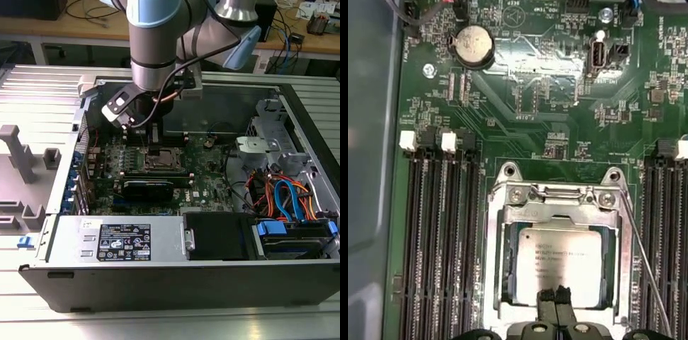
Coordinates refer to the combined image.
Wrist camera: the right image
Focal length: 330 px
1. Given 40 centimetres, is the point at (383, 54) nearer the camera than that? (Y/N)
Y.
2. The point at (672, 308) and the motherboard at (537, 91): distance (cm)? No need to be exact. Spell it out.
Thirteen centimetres.
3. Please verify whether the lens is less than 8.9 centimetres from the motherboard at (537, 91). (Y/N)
N.
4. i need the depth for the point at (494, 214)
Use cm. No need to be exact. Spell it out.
Eighteen centimetres.
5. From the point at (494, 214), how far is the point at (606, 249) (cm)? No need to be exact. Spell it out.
Six centimetres.
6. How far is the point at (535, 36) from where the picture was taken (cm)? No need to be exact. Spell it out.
Eighteen centimetres.
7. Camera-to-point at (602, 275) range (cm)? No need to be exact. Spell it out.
Seventeen centimetres.
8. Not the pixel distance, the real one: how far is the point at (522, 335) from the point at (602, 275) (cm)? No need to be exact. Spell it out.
Seven centimetres.
